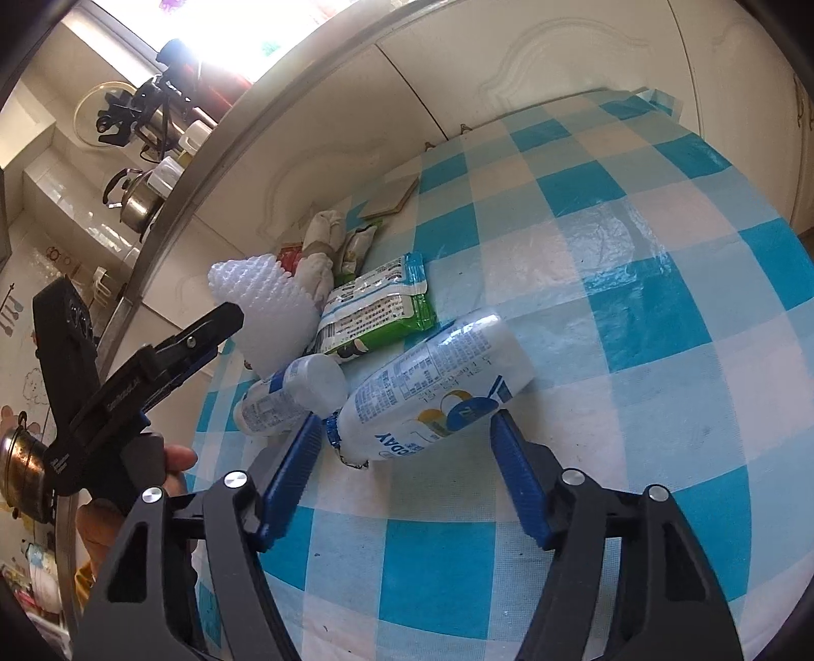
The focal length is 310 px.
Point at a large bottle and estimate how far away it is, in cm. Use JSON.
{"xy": [437, 386], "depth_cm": 11.6}
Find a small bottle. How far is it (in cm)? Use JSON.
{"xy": [289, 391], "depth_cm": 16.8}
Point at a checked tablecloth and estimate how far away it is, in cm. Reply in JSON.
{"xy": [635, 356], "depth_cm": 11.0}
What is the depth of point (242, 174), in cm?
36.8
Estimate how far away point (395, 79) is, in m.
0.271
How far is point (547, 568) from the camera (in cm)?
8.6
